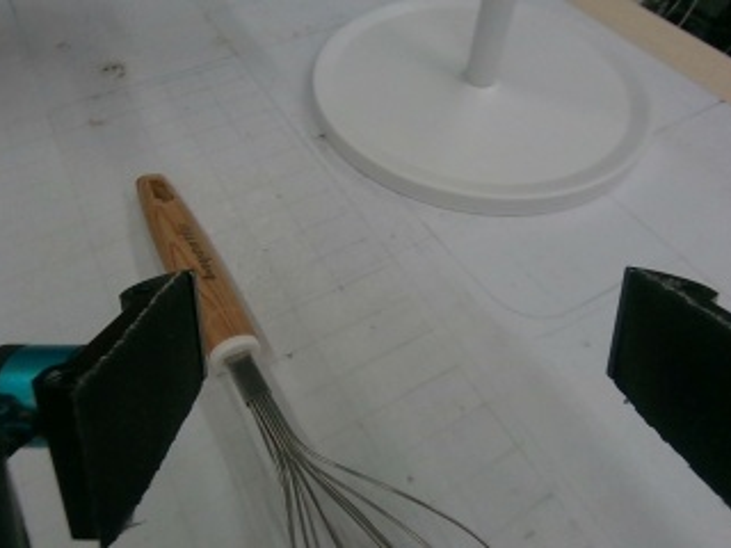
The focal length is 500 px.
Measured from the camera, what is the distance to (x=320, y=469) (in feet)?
0.594

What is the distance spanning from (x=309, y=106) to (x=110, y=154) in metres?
0.119

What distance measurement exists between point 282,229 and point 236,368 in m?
0.084

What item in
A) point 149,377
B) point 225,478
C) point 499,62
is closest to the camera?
point 149,377

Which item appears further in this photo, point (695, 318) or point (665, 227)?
point (665, 227)

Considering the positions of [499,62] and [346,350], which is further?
[499,62]

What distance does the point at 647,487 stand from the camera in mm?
182

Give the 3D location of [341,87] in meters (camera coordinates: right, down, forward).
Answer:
(-0.015, -0.113, 0.301)

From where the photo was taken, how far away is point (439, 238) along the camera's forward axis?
247 mm

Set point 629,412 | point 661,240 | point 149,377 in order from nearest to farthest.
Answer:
point 149,377, point 629,412, point 661,240

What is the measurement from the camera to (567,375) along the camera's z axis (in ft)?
0.678

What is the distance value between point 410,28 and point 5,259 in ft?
0.930

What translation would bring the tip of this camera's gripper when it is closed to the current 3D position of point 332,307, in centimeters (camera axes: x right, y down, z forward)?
(-2.1, 0.8, 11.0)

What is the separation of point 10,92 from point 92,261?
164 mm

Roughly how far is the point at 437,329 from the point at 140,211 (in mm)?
161

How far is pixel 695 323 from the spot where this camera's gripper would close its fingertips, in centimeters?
5.7

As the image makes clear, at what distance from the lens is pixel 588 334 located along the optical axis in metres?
0.218

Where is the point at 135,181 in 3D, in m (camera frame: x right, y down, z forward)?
(-0.124, -0.050, 0.264)

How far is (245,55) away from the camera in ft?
1.105

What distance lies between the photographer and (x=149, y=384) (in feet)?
0.245

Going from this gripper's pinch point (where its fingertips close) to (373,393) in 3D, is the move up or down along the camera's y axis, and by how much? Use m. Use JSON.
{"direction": "down", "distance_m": 0.042}

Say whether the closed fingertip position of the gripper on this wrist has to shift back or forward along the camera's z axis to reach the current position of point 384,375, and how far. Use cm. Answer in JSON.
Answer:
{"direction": "forward", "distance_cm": 9.2}

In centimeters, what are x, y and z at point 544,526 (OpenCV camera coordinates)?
(6.2, 8.8, 17.3)

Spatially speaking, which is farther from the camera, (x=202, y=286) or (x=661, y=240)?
(x=661, y=240)

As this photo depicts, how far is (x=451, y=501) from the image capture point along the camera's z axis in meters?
0.177

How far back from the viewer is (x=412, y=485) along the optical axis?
17.9cm
